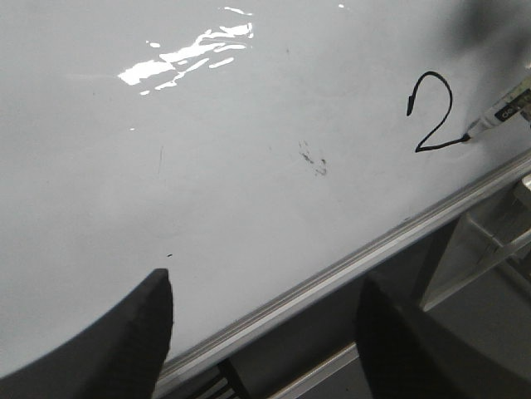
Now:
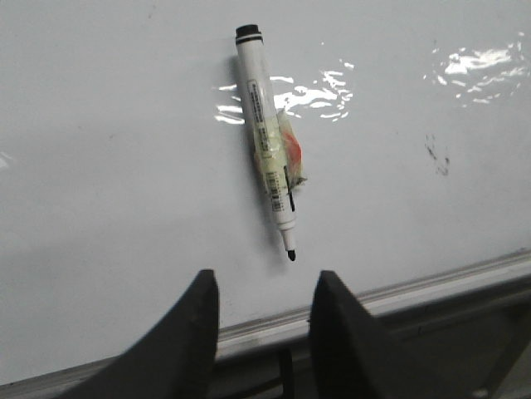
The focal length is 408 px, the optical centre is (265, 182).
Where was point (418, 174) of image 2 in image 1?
[300, 181]
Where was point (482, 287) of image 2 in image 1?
[376, 264]
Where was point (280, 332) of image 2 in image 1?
[201, 361]
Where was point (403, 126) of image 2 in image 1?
[275, 140]
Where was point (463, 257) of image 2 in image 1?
[356, 241]
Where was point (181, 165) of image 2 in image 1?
[49, 241]
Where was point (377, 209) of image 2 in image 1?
[269, 224]
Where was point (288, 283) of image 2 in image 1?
[198, 316]
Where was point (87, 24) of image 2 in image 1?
out of view
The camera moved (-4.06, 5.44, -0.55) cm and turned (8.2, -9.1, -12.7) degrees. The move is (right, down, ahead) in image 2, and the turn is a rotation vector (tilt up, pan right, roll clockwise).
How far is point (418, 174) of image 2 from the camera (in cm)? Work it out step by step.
In image 1: (300, 181)
Lens distortion: small
Without the rotation = (300, 181) rotated by (-8.2, 9.1, 12.7) degrees = (360, 256)
Shift in y = 256 - 174 = 82 px
Pixels from centre = 256 - 182 = 74 px
Depth = (focal length * move down - pixels from centre * move ahead) / shift = (408 * 5.44 - 74 * (-0.55)) / 82 = (2219.52 - (-40.7)) / 82 = 2260.22 / 82 = 27.6 cm
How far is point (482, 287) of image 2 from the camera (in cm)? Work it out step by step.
In image 1: (376, 264)
Lens distortion: small
Without the rotation = (376, 264) rotated by (-8.2, 9.1, 12.7) degrees = (426, 366)
Shift in y = 366 - 287 = 79 px
Pixels from centre = 366 - 182 = 184 px
Depth = (focal length * move down - pixels from centre * move ahead) / shift = (408 * 5.44 - 184 * (-0.55)) / 79 = (2219.52 - (-101.2)) / 79 = 2320.72 / 79 = 29.4 cm
